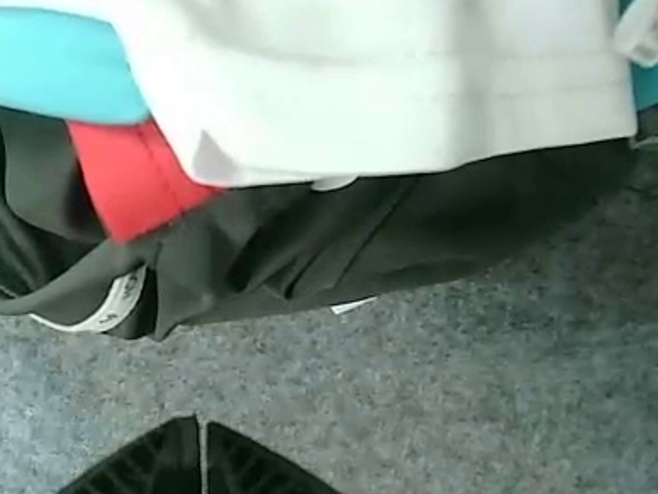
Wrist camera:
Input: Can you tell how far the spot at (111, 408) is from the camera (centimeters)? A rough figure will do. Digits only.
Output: 23
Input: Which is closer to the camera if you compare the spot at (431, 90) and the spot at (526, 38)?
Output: spot at (431, 90)
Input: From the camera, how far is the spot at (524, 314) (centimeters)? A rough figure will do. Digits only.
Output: 21
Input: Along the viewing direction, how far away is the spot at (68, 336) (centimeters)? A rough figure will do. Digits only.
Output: 24
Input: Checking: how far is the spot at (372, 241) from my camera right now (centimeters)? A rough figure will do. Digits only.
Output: 20
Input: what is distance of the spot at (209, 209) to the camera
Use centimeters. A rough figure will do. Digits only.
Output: 12
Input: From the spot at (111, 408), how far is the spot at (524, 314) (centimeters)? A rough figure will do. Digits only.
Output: 13
